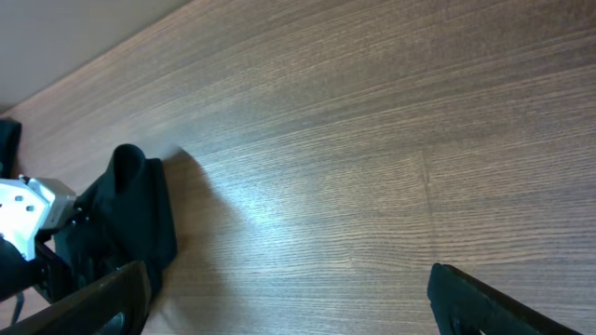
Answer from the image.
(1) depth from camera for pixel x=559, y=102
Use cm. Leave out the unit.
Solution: 23.0
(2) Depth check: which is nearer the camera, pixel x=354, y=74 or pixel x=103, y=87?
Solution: pixel x=354, y=74
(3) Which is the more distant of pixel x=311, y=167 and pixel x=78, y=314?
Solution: pixel x=311, y=167
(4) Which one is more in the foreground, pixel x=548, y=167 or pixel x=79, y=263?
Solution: pixel x=548, y=167
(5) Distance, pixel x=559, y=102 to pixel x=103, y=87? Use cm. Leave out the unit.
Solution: 59.3
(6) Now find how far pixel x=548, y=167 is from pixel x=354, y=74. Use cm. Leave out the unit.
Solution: 18.1
